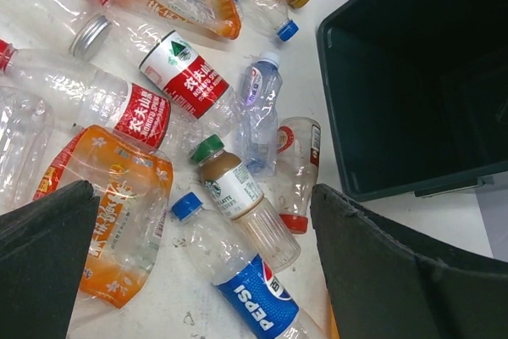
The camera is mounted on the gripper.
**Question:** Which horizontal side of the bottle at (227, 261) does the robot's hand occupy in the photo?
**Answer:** Left

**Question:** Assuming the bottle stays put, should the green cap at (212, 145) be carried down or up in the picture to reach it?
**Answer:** Down

